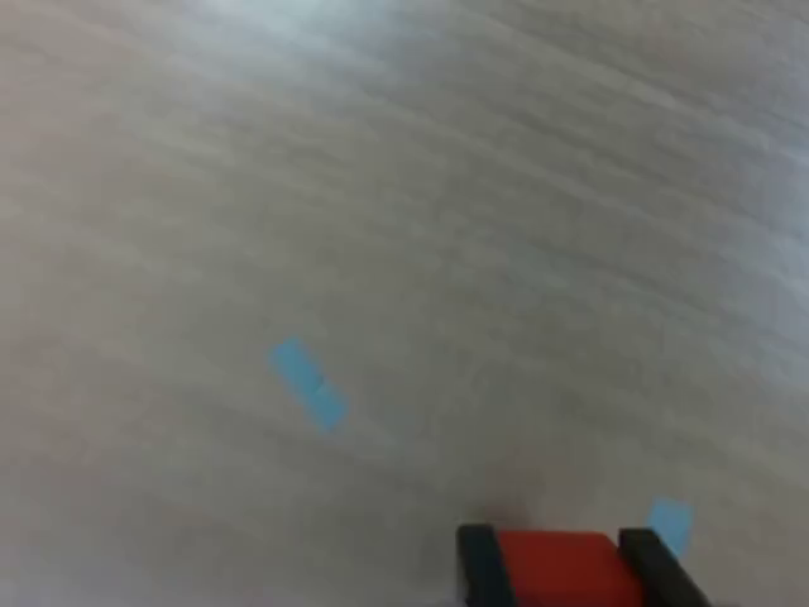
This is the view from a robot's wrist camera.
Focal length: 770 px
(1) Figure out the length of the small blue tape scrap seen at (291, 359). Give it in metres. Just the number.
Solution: 0.023
